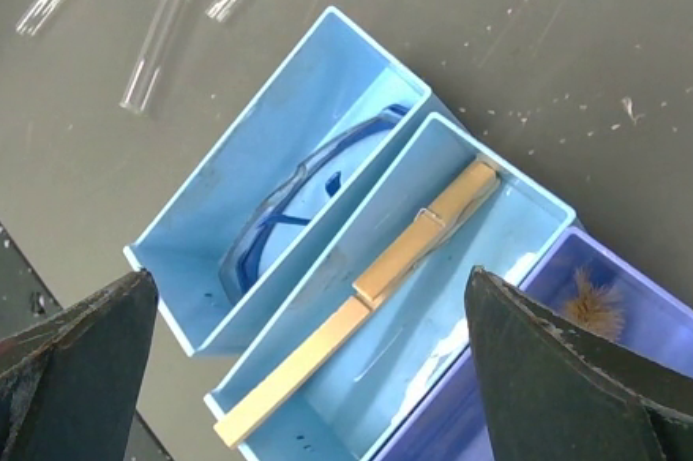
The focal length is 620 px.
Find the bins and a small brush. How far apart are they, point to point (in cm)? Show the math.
Bins: pixel (310, 278), depth ≈ 27.5 cm
Small brush: pixel (591, 299), depth ≈ 26.2 cm
Difference in the image plane ≈ 12.0 cm
Depth difference = 27.5 - 26.2 = 1.3 cm
Distance = √(difference in the image plane² + depth difference²) = √(12.0² + 1.3²) = 12.1 cm
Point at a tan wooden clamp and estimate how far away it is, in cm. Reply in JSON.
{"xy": [365, 294], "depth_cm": 27.8}
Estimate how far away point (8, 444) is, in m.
0.079
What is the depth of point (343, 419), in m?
0.326
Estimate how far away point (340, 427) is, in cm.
32.6
